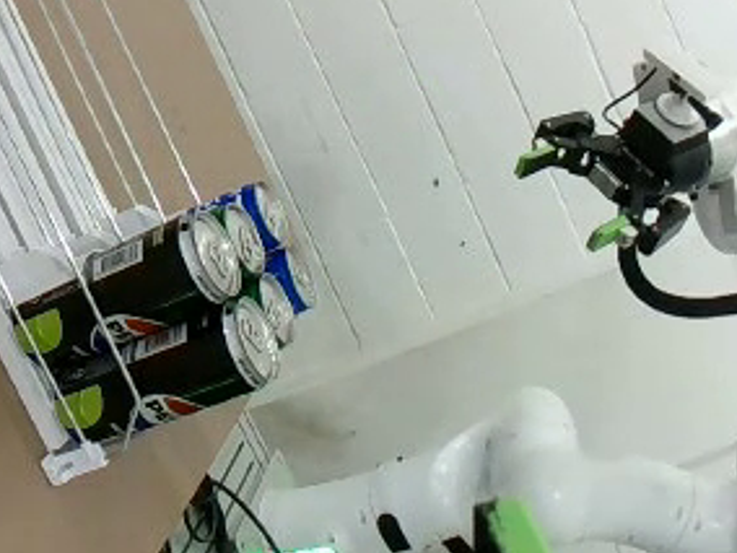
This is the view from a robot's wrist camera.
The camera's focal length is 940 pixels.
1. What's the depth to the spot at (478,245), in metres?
2.18
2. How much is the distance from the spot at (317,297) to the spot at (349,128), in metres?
0.42
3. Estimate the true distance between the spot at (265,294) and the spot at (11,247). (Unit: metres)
0.17
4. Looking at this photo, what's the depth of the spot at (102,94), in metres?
0.80
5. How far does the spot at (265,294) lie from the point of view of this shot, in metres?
0.60
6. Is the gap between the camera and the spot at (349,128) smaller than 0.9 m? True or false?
False
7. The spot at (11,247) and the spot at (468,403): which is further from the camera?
spot at (468,403)
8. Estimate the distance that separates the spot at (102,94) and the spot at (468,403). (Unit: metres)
1.66
